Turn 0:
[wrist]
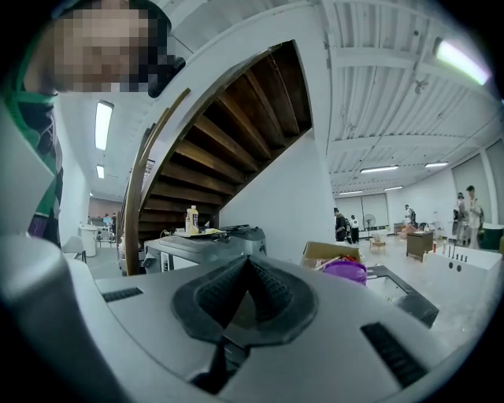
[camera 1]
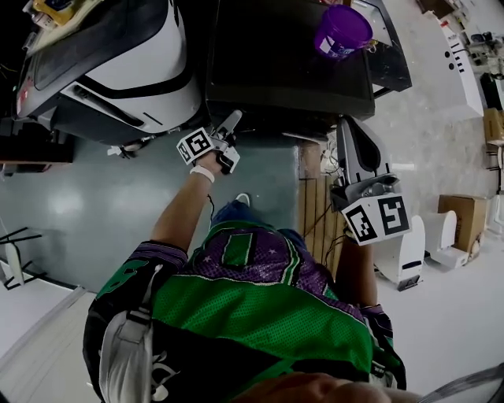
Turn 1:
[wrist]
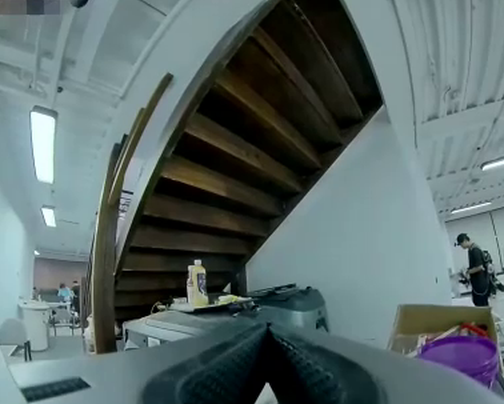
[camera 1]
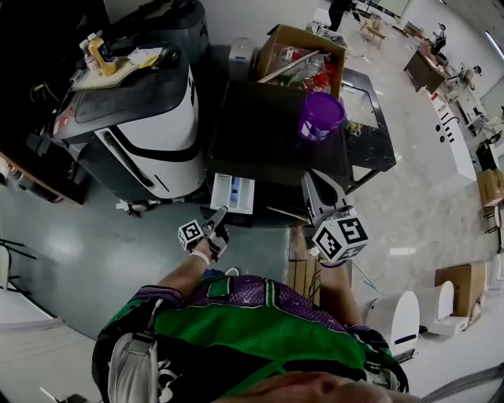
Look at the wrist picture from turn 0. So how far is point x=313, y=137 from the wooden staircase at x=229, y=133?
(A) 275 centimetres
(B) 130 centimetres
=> B
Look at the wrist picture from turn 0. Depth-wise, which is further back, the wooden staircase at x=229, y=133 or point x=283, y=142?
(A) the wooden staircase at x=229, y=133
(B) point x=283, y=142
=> B
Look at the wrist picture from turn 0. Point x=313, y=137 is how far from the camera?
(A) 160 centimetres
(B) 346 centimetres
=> A
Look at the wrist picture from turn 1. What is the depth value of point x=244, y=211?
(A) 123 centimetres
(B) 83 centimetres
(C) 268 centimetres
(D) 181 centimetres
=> D
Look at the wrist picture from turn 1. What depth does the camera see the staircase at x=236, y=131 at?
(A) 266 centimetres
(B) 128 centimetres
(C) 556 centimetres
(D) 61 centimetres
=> B
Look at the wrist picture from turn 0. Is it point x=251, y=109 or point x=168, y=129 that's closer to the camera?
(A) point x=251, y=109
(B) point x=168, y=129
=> A
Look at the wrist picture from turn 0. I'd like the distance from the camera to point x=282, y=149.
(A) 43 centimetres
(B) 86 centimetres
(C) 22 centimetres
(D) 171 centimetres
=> D
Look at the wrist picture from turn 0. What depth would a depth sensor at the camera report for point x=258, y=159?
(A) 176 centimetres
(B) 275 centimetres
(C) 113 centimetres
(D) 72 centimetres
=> A
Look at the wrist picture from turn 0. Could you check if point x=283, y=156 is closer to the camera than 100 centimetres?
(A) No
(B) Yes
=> A
